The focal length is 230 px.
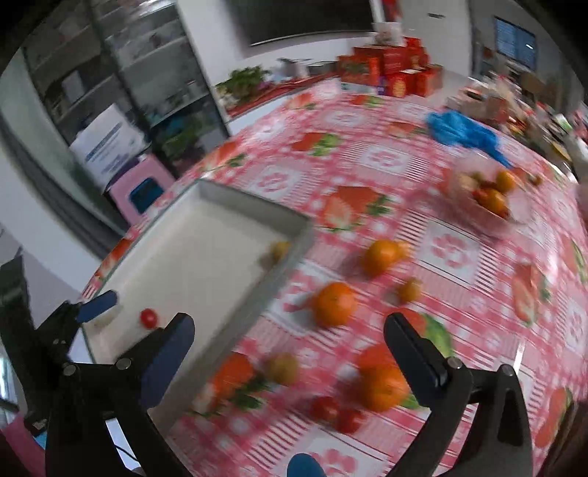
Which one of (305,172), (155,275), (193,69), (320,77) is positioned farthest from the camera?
(320,77)

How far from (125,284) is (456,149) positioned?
586 millimetres

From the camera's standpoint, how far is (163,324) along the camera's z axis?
21.9 cm

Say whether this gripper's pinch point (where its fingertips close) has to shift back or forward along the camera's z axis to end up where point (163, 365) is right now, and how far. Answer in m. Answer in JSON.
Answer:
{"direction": "back", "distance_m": 0.058}

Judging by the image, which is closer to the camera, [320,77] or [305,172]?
[305,172]

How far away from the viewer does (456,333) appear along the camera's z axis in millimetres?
151

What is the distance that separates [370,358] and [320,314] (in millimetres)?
59

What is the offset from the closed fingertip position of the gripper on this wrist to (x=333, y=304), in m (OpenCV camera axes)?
(0.034, 0.005, 0.039)

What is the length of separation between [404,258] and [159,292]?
0.282 meters

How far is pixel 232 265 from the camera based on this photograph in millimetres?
246

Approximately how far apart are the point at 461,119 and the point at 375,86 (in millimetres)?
1654

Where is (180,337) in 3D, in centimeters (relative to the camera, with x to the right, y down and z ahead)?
(-5.0, 4.0, 9.0)

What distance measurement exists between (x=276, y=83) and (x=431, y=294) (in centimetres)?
195.4

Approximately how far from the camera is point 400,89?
154.2 cm

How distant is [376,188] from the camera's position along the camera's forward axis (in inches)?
10.61

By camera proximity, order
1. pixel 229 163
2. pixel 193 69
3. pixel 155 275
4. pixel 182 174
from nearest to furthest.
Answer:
pixel 155 275 → pixel 229 163 → pixel 193 69 → pixel 182 174

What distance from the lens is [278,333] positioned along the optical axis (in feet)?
0.641

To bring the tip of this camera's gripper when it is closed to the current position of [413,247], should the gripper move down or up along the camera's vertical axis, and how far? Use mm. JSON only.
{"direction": "up", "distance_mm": 40}

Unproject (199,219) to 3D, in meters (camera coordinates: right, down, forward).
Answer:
(-0.128, -0.046, 0.305)

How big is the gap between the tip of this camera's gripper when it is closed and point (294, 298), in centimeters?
8.3

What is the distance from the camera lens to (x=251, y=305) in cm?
19.0

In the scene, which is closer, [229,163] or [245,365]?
[245,365]

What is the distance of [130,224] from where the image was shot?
921 mm

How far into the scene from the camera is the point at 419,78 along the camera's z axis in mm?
1517

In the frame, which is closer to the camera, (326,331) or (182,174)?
(326,331)

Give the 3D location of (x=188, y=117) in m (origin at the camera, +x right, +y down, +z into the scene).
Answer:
(-0.633, -0.852, 1.156)
